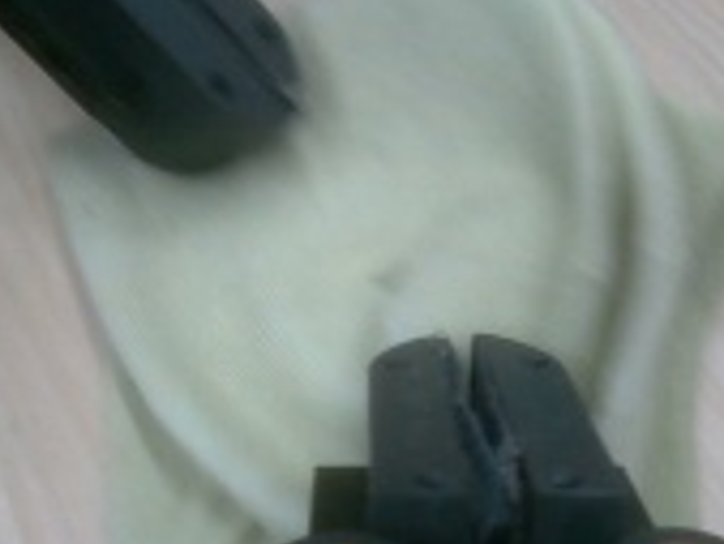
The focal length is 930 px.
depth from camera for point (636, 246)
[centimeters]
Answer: 12.3 centimeters
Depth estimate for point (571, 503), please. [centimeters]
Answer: 6.9 centimeters
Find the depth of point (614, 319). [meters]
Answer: 0.114 meters
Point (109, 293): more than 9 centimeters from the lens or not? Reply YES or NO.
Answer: YES
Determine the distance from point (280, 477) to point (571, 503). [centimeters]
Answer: 4.6 centimeters
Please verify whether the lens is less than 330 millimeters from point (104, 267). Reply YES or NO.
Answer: YES
